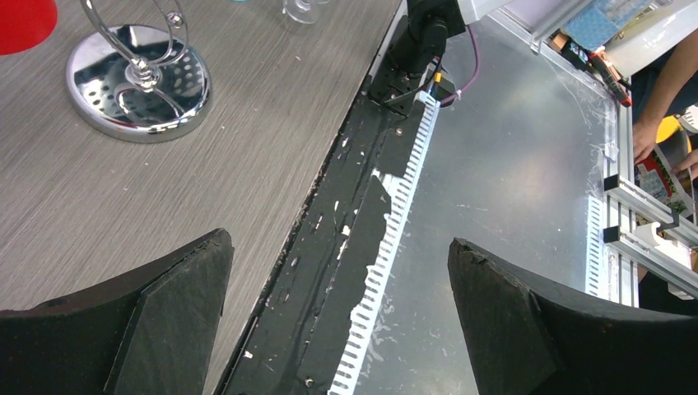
Which is the far one, the surface at [398, 93] or the surface at [159, 292]?
surface at [398, 93]
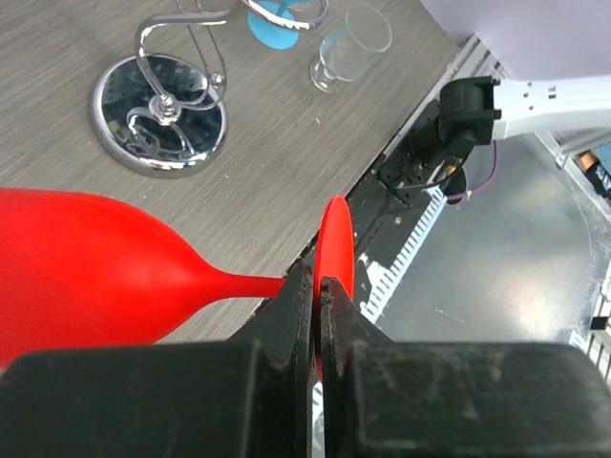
Which is the far one, the surface at [520, 88] or the surface at [474, 222]?
surface at [474, 222]
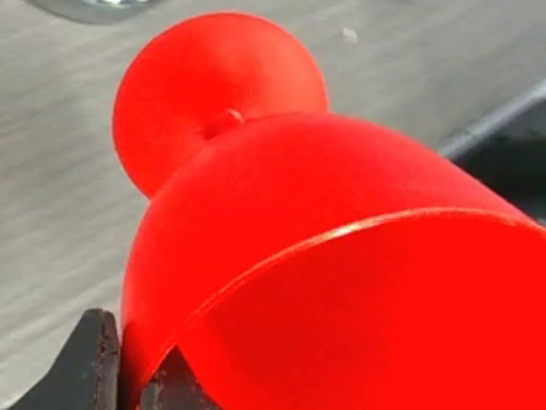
Which is the far one, the surface at [513, 331] or the surface at [75, 352]?
surface at [513, 331]
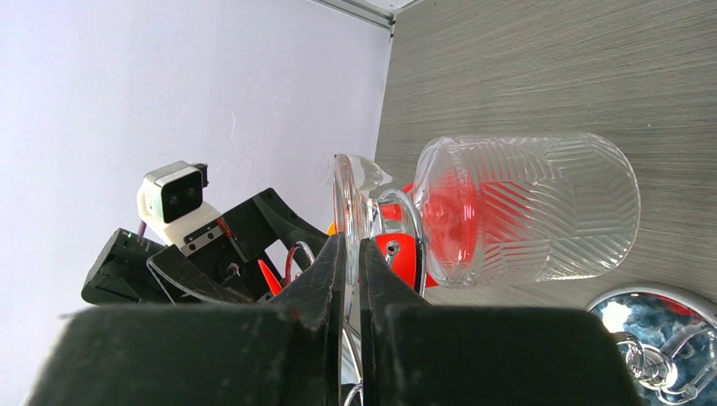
Which is the far one, the surface at [596, 102] or the surface at [539, 264]?
surface at [596, 102]
